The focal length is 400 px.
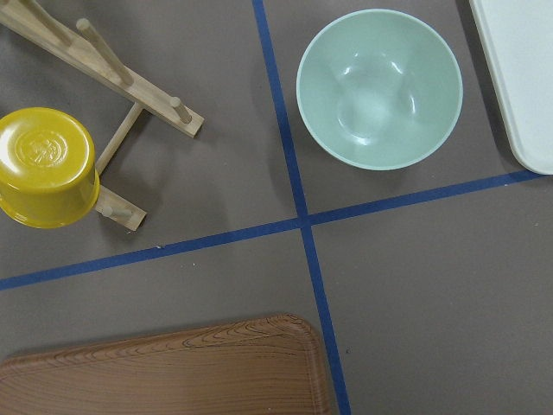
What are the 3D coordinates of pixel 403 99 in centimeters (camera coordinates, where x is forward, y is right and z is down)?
(36.3, 11.4, -9.9)

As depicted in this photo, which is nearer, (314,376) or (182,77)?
(314,376)

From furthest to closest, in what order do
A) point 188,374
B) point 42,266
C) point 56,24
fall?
point 42,266 > point 188,374 > point 56,24

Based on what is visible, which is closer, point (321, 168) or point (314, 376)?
point (314, 376)

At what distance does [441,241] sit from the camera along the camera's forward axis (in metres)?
0.372

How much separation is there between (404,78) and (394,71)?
0.037 feet

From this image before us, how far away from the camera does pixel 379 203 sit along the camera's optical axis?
374mm

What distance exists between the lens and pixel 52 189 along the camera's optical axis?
0.271 metres

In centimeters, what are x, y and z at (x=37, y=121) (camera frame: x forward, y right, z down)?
(27.7, -16.6, -6.1)

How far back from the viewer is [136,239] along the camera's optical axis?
375 millimetres

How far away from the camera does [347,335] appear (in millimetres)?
366

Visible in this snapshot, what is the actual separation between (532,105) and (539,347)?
0.735 ft

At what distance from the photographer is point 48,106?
38.4 cm

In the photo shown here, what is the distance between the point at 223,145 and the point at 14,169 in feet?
0.567

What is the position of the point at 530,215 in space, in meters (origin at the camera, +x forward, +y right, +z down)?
(0.372, 0.236, 0.006)

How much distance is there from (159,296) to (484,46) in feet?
1.253

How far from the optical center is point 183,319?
14.50 inches

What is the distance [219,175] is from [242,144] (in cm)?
3.6

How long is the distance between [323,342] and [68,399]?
0.229m

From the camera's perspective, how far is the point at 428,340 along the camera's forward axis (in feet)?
1.197

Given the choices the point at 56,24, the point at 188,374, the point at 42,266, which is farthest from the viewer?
the point at 42,266

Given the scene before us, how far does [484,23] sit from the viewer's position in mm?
377

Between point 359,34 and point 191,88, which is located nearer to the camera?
point 359,34
